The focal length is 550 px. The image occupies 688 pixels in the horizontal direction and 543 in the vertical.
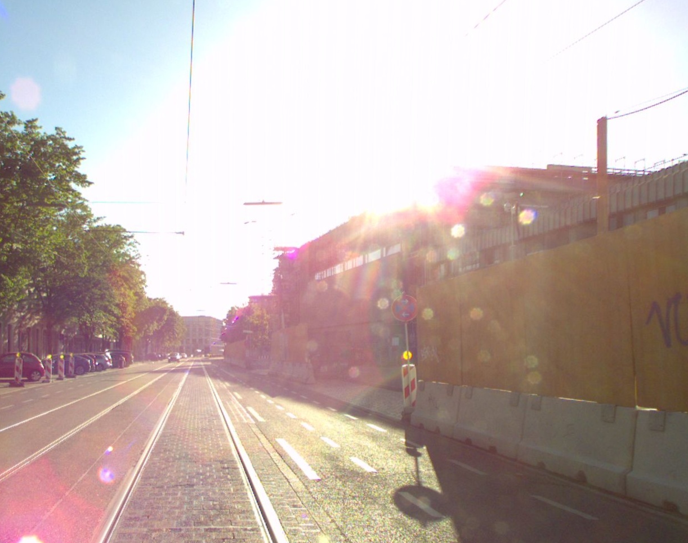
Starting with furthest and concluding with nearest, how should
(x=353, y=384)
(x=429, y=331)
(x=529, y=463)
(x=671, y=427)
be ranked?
(x=353, y=384)
(x=429, y=331)
(x=529, y=463)
(x=671, y=427)

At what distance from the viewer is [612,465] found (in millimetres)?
7063

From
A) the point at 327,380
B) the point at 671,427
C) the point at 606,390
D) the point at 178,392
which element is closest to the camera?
the point at 671,427

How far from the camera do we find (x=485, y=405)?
9.98 m

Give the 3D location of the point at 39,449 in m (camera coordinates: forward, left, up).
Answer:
(7.18, 4.59, -2.62)

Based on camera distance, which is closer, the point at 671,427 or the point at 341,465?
the point at 671,427

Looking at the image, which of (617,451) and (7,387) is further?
(7,387)

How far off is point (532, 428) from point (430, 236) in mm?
53467

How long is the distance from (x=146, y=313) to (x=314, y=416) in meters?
54.1

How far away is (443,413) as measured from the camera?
1128 centimetres

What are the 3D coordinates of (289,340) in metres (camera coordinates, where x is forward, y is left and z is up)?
(32.36, 3.42, -4.07)

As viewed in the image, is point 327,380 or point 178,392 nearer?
point 178,392

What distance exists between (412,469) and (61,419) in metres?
7.79

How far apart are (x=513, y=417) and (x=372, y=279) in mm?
61438

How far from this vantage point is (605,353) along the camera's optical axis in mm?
7513

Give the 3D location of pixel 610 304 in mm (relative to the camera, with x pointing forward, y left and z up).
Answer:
(7499, -2979, -464)

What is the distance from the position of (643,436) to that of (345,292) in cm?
7078

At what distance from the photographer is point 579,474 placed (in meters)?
7.50

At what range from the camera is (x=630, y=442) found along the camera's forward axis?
6984mm

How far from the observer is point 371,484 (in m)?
6.39

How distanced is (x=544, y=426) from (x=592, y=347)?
1.41m

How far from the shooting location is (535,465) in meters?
8.36

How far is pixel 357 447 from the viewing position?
9.00 meters
